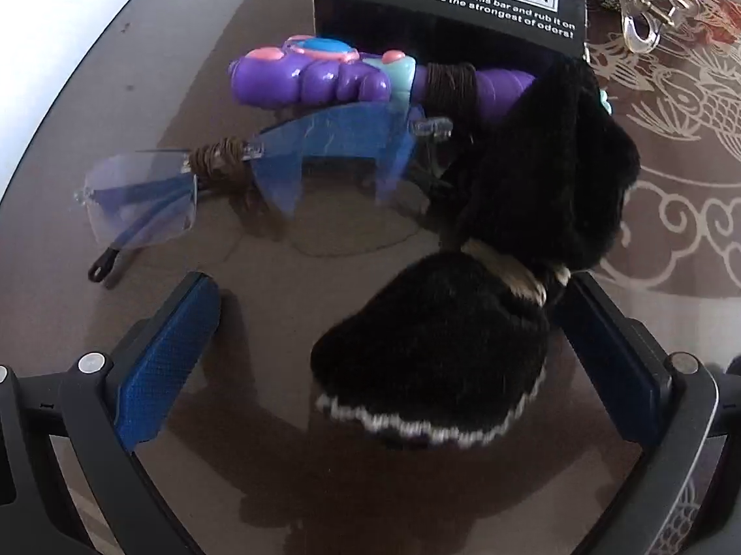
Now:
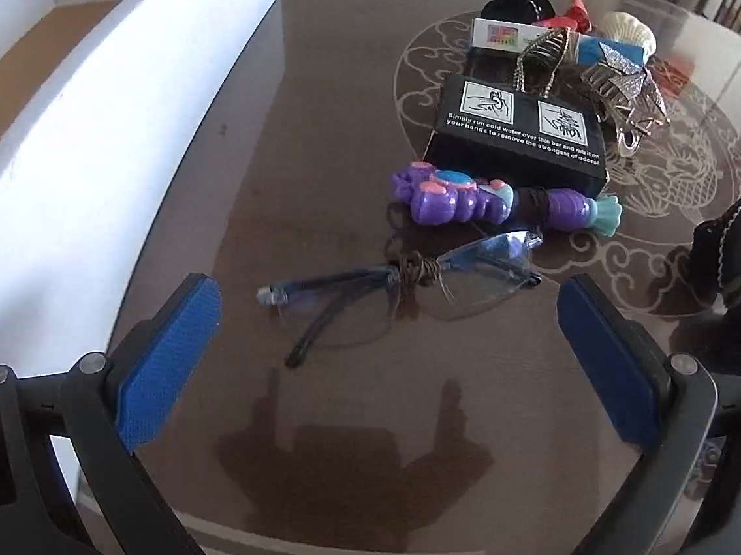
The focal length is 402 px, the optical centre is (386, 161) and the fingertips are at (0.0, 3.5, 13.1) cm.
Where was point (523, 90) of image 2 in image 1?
out of view
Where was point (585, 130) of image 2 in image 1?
out of view
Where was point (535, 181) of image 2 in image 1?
[463, 57]
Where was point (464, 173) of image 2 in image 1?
[346, 43]
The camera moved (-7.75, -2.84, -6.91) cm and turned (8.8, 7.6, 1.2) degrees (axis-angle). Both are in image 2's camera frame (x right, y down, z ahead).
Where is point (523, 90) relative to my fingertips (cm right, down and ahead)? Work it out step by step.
Match in image 1: out of view, so can't triangulate
Depth by eye ≈ 28.6 cm
Right of the camera ≈ 10.3 cm
Down from the camera ≈ -5.4 cm
From the fingertips = (right, down, depth) - fingertips = (10.3, -5.4, 28.6) - (0.0, 3.5, 13.1) = (10.3, -8.9, 15.5) cm
Would closing now pinch that exact spot? no
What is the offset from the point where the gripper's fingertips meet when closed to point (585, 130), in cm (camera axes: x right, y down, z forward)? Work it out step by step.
Match in image 1: out of view, so can't triangulate
Depth by eye ≈ 24.3 cm
Right of the camera ≈ 13.2 cm
Down from the camera ≈ -2.1 cm
From the fingertips = (right, down, depth) - fingertips = (13.2, -2.1, 24.3) - (0.0, 3.5, 13.1) = (13.2, -5.6, 11.2) cm
Would closing now pinch that exact spot? no
